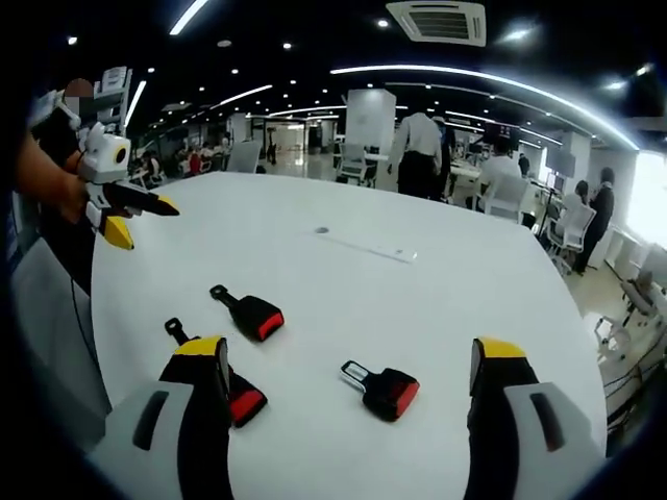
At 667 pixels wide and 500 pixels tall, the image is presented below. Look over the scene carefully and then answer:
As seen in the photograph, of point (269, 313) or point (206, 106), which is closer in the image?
point (269, 313)

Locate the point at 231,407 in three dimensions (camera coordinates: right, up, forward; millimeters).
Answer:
(-106, -160, 154)

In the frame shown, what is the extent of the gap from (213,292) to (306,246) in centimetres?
26.3

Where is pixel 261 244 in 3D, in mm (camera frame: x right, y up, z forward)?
(-199, 4, 539)

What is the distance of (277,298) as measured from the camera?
1.172ft

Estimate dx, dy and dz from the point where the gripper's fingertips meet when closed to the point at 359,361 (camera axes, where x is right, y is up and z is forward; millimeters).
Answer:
(21, -87, 127)

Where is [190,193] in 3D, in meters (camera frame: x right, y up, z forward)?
(-0.848, 0.299, 1.023)

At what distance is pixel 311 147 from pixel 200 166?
3122 mm

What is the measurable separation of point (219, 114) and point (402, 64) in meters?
4.926

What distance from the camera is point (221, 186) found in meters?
1.120

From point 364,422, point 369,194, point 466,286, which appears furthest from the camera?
point 369,194

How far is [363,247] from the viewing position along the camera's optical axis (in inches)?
21.86

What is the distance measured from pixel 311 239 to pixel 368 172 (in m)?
2.744

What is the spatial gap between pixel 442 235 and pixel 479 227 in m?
0.271

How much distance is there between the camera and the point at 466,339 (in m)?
0.279

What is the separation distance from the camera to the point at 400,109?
5.229m

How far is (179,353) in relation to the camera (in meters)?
0.077

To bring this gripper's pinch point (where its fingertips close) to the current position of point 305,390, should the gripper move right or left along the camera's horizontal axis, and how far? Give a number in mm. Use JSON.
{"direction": "left", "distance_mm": 42}

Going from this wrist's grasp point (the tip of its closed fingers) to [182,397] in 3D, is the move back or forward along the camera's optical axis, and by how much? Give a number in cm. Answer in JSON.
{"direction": "back", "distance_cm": 7.5}

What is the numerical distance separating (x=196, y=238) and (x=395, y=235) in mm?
590

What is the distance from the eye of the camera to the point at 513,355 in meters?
0.068

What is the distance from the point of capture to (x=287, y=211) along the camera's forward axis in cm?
75.6

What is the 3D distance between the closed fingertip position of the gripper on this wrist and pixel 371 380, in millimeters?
128

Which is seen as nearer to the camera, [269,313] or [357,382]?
[357,382]

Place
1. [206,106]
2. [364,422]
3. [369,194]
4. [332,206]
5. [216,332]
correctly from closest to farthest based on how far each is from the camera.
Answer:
[364,422] → [216,332] → [332,206] → [369,194] → [206,106]

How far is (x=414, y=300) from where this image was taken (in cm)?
36.9

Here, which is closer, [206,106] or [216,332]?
[216,332]
